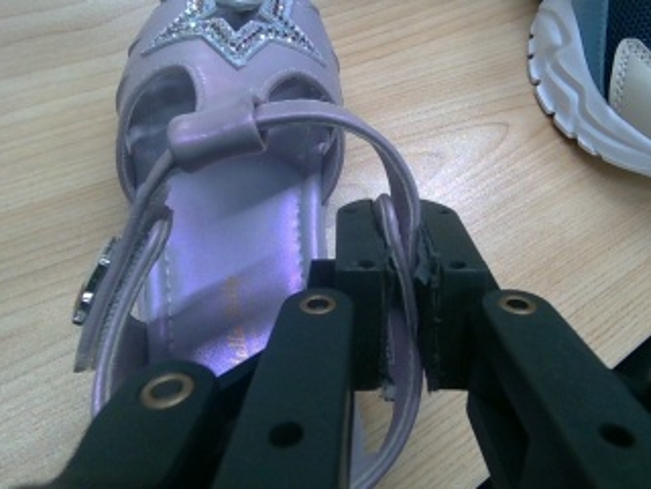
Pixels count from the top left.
deeper of the surface at 593,21 and the surface at 322,60: surface at 593,21
depth reading for the surface at 422,66 (millimetres): 196
the surface at 507,267/the surface at 354,21 farther from lens: surface at 354,21
